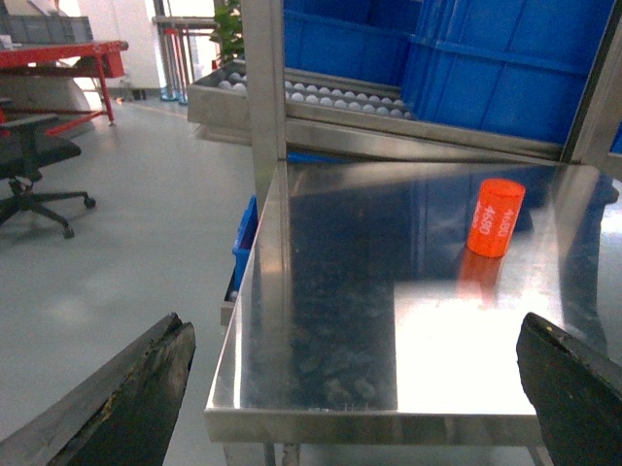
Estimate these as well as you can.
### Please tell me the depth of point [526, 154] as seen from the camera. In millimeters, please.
approx. 814 millimeters

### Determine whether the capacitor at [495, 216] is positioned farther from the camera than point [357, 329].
yep

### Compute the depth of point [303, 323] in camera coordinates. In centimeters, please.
approx. 36.3 centimeters

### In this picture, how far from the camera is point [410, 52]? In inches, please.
approx. 39.9 inches

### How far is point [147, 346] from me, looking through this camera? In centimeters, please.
approx. 8.1 centimeters

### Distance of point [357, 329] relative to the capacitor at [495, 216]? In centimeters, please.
approx. 21.4 centimeters

